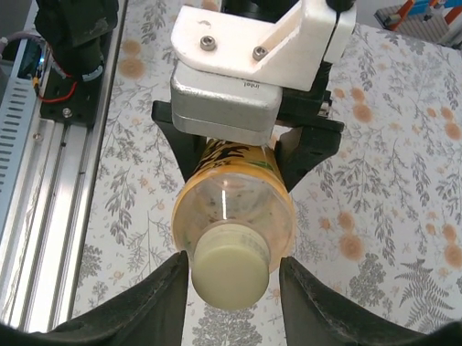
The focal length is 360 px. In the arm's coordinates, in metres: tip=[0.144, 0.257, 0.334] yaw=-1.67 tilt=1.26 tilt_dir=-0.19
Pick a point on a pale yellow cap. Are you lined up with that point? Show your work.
Pale yellow cap: at (232, 255)
Going straight down, the gripper lands at: (233, 263)
Error right in the image ≈ -0.006 m
Error up in the image ≈ -0.002 m
Image right, in the arm's axes = (cos(yaw), sin(yaw)) = (cos(-1.67), sin(-1.67)) = (-0.099, -0.995)
Image up, in the arm's axes = (-sin(yaw), cos(yaw)) = (0.995, -0.099)
Move = error right × image right + error up × image up = -0.006 × (-0.099, -0.995) + (-0.002) × (0.995, -0.099) = (-0.001, 0.006) m
New position = tip + move = (0.144, 0.257) + (-0.001, 0.006) = (0.143, 0.263) m
Length of the move = √((-0.001)² + 0.006²) = 0.006 m
Lined up (within 0.02 m)? 0.006 < 0.02, so yes
